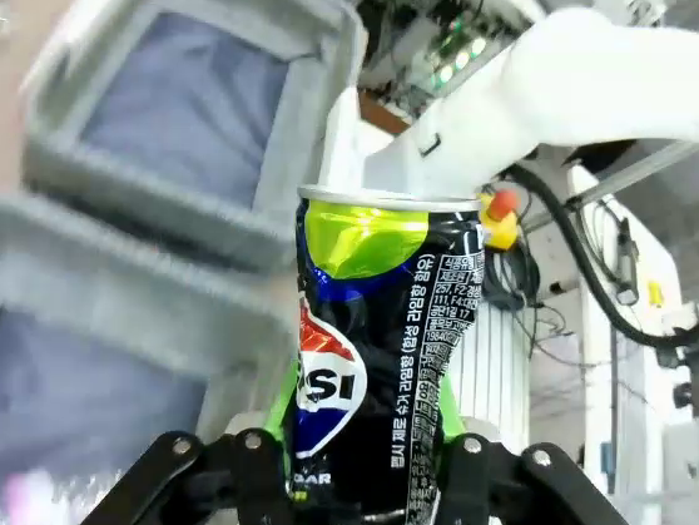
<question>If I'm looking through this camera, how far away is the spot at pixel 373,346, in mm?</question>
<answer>About 107 millimeters.</answer>
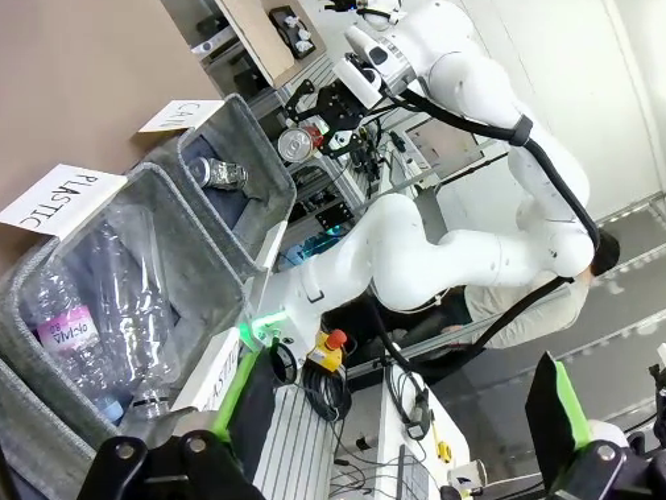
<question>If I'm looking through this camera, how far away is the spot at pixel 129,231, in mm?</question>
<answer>About 548 millimeters.</answer>
